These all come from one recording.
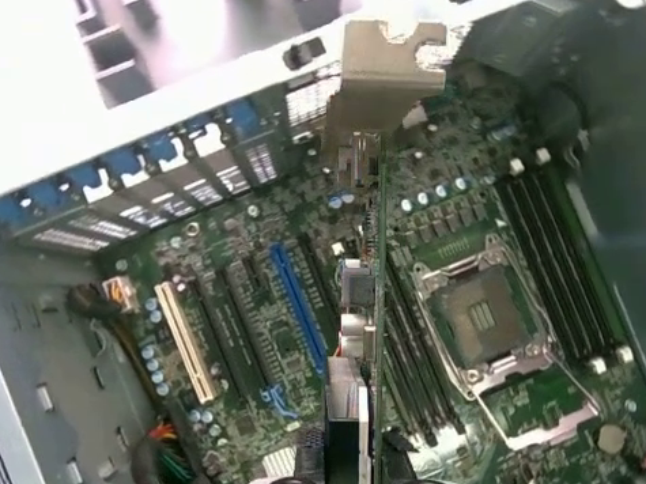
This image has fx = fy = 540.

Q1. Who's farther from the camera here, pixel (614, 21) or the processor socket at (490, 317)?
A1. processor socket at (490, 317)

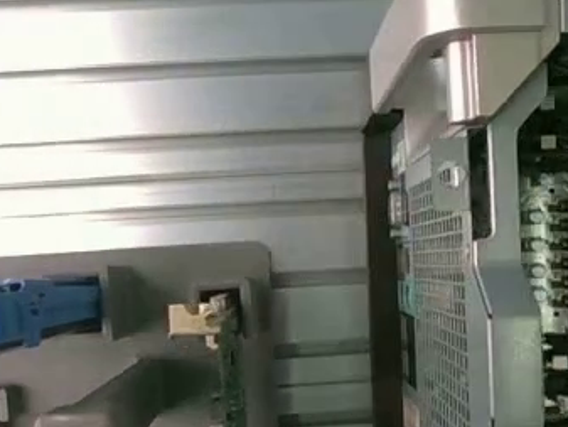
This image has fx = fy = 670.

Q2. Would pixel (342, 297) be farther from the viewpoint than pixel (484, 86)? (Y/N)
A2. Y

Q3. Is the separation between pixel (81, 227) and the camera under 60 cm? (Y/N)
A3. Y

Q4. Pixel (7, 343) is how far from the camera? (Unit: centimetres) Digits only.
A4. 21.8

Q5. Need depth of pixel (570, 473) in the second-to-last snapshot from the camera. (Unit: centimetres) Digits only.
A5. 36.2

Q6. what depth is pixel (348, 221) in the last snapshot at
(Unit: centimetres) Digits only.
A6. 37.4

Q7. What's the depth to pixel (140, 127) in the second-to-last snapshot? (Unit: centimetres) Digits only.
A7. 23.2

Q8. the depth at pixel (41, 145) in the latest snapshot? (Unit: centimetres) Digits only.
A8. 37.9

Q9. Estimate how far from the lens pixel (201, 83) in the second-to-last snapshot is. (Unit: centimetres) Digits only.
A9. 23.5

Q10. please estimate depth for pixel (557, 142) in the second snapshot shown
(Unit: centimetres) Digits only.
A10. 35.4

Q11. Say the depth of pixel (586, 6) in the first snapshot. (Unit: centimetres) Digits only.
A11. 25.9

